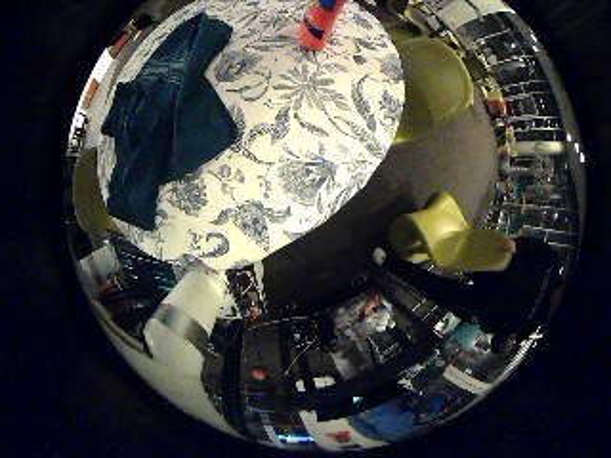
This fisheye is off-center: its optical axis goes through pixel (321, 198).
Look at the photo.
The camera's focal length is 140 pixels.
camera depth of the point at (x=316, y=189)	218 mm.
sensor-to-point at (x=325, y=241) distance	1050 mm.
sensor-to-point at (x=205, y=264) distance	169 mm.
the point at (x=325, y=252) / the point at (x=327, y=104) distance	1043 mm.
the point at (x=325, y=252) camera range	1055 mm.
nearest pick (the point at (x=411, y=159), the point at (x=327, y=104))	The point at (x=327, y=104).
